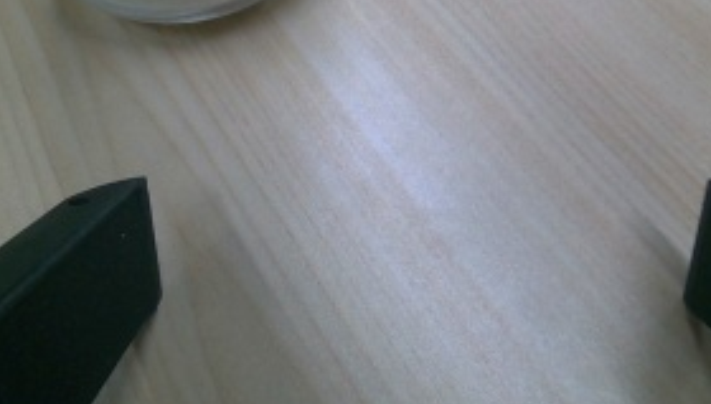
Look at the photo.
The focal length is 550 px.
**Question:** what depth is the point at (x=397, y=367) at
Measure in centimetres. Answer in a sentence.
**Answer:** The point at (x=397, y=367) has a depth from the camera of 13.3 cm.

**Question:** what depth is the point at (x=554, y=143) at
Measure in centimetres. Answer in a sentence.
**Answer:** The point at (x=554, y=143) has a depth from the camera of 15.7 cm.

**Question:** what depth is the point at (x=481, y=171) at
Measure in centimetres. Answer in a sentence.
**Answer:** The point at (x=481, y=171) has a depth from the camera of 15.4 cm.

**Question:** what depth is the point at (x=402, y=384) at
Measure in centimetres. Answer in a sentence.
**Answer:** The point at (x=402, y=384) has a depth from the camera of 13.2 cm.

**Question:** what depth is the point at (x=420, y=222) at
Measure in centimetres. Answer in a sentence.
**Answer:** The point at (x=420, y=222) has a depth from the camera of 14.8 cm.

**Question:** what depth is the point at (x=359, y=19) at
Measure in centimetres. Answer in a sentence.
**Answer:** The point at (x=359, y=19) has a depth from the camera of 17.6 cm.

